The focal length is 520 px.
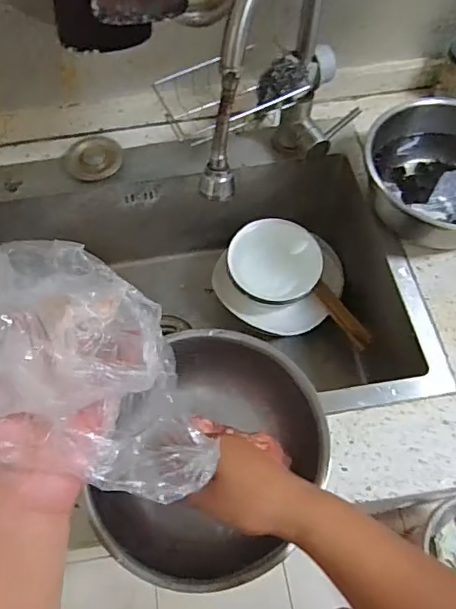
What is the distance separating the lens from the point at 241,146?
2.617 feet

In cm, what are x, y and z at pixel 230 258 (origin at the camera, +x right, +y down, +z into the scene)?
(0.2, -6.9, 77.3)

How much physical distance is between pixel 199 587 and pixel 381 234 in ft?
1.620

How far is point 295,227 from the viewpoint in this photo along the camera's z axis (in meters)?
0.778

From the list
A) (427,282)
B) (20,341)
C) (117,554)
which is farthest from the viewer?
(427,282)

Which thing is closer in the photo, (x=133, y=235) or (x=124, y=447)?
(x=124, y=447)

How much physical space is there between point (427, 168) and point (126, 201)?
0.443 meters

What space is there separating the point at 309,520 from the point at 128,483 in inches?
4.97

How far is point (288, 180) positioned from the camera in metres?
0.830

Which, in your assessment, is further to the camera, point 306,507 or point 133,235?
point 133,235

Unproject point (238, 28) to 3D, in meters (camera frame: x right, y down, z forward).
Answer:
(0.008, -0.241, 0.452)

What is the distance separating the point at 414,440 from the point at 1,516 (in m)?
0.448

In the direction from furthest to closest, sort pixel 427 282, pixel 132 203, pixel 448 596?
1. pixel 132 203
2. pixel 427 282
3. pixel 448 596

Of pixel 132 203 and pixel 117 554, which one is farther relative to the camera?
pixel 132 203

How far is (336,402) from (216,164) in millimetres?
298

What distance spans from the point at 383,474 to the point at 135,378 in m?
0.384

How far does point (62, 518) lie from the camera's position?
29.1 cm

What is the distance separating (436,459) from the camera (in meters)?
0.571

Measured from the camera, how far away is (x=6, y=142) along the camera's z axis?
768 mm

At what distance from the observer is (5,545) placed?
0.273m

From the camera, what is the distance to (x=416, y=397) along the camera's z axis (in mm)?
599

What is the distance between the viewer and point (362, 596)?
321mm

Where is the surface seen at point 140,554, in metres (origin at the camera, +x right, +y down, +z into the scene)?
(-0.082, 0.231, 0.478)
